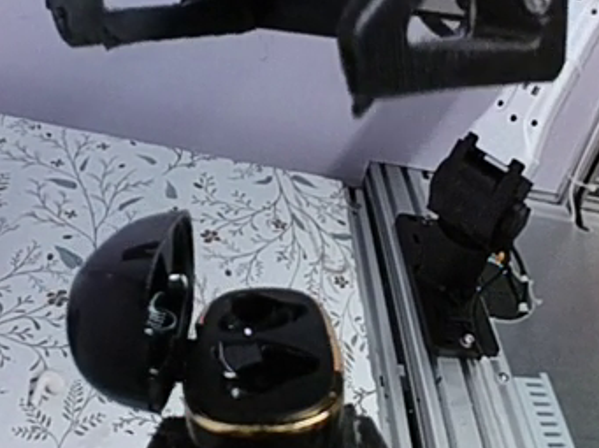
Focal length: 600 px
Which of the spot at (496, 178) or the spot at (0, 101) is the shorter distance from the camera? spot at (496, 178)
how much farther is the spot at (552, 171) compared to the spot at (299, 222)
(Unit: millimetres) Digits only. 151
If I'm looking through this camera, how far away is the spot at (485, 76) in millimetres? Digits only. 118
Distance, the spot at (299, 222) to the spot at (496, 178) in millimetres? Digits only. 217
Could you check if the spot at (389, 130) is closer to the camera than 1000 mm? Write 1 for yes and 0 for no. 1
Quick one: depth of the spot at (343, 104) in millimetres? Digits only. 700
